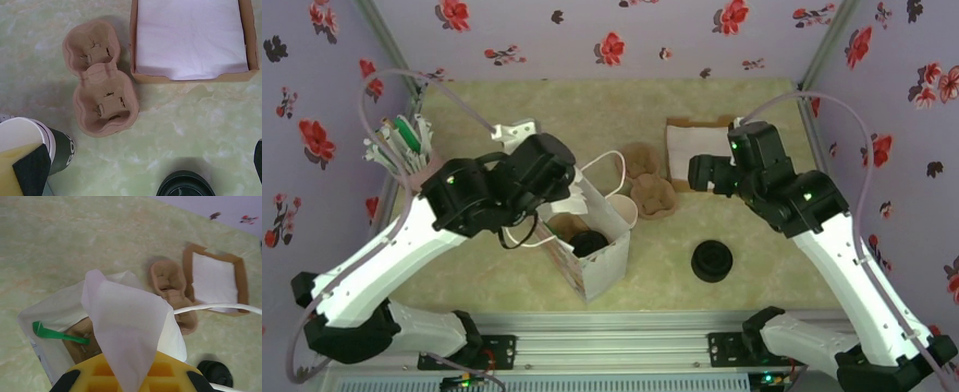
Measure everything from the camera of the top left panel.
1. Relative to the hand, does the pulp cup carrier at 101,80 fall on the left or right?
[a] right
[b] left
[b] left
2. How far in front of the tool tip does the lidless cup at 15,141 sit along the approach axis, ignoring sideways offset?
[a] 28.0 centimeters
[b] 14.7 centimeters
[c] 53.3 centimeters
[b] 14.7 centimeters
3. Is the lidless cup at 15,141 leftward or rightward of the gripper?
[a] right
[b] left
[b] left
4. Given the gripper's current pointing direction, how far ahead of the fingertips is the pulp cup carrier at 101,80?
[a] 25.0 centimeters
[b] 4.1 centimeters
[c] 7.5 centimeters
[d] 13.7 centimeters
[a] 25.0 centimeters
